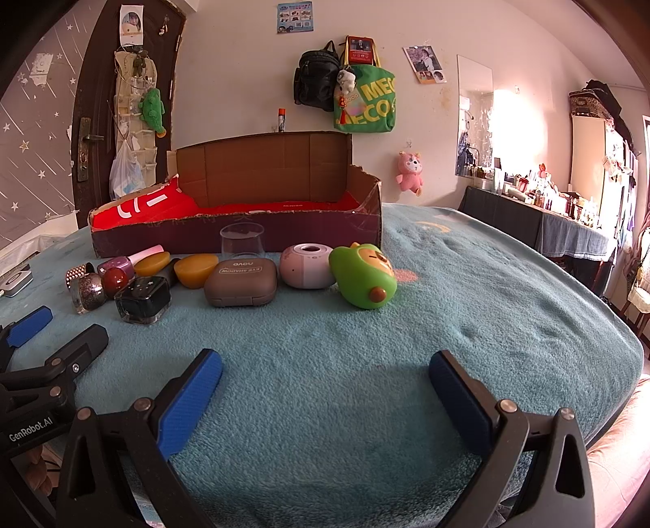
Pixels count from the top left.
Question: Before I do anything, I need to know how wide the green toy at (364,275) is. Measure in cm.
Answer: 3.4 cm

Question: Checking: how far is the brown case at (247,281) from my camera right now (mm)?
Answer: 150 mm

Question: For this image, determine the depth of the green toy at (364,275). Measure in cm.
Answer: 14.1 cm

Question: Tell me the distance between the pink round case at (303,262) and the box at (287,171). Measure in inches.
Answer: 12.9 in

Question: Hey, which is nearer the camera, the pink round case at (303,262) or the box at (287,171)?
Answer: the pink round case

